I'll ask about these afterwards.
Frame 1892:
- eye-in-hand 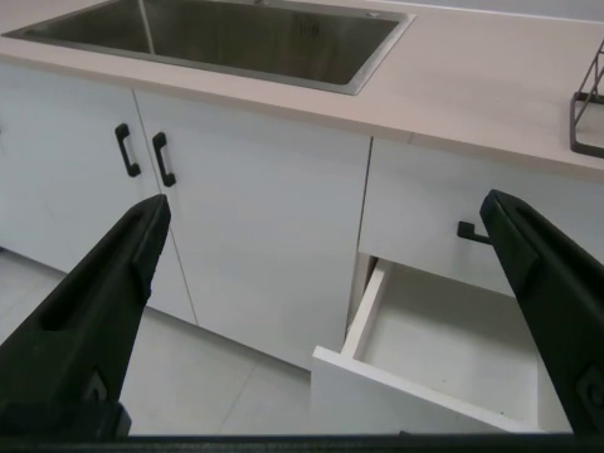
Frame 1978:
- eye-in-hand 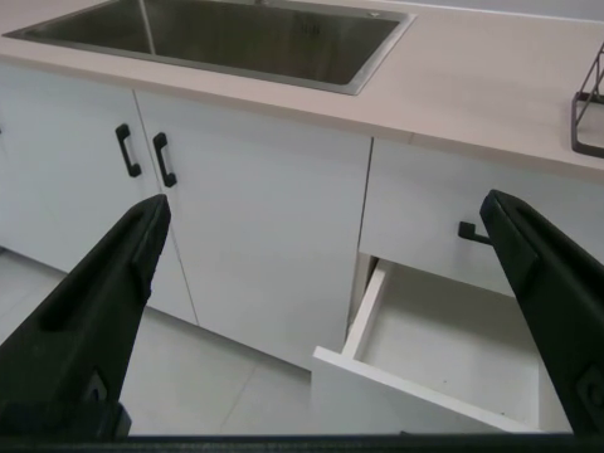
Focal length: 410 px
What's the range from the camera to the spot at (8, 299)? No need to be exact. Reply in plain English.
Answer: The spot at (8, 299) appears at a camera distance of 113 centimetres.
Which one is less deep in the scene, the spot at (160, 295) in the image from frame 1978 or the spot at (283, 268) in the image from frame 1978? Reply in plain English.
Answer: Comparing the spot at (160, 295) in the image from frame 1978 and the spot at (283, 268) in the image from frame 1978, the smaller distance from the camera belongs to the spot at (283, 268) in the image from frame 1978.
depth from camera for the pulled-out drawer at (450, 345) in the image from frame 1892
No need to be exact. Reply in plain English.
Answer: The camera sees the pulled-out drawer at (450, 345) in the image from frame 1892 at a depth of 71 centimetres.
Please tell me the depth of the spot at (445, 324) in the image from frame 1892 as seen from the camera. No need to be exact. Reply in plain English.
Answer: The distance between the lens and the spot at (445, 324) in the image from frame 1892 is 74 centimetres.
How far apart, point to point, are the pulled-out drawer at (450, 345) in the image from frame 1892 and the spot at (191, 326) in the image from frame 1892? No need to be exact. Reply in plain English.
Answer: A straight line from the pulled-out drawer at (450, 345) in the image from frame 1892 to the spot at (191, 326) in the image from frame 1892 would be 67 centimetres long.
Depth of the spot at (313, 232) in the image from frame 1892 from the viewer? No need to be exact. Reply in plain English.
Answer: The spot at (313, 232) in the image from frame 1892 has a depth from the camera of 65 centimetres.
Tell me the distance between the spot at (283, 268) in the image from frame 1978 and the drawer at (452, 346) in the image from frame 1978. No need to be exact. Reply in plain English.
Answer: The actual distance between the spot at (283, 268) in the image from frame 1978 and the drawer at (452, 346) in the image from frame 1978 is close to 32 centimetres.
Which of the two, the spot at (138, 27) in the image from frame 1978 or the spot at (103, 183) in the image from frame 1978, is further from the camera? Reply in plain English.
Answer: In terms of distance to the camera, between the spot at (138, 27) in the image from frame 1978 and the spot at (103, 183) in the image from frame 1978 the larger belongs to the spot at (138, 27) in the image from frame 1978.
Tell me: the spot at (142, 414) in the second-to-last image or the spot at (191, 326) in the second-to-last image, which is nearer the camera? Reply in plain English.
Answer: Of the spot at (142, 414) in the second-to-last image and the spot at (191, 326) in the second-to-last image, the one in front from the camera's view is the spot at (142, 414) in the second-to-last image.
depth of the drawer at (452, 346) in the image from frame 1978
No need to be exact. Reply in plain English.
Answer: Along the camera's viewing axis, the drawer at (452, 346) in the image from frame 1978 is 71 centimetres out.
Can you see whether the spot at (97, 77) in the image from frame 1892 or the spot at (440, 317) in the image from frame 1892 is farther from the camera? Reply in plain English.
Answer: Comparing the spot at (440, 317) in the image from frame 1892 and the spot at (97, 77) in the image from frame 1892, the more distant object is the spot at (440, 317) in the image from frame 1892.
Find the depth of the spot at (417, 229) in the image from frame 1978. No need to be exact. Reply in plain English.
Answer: The estimated depth of the spot at (417, 229) in the image from frame 1978 from the camera is 57 centimetres.
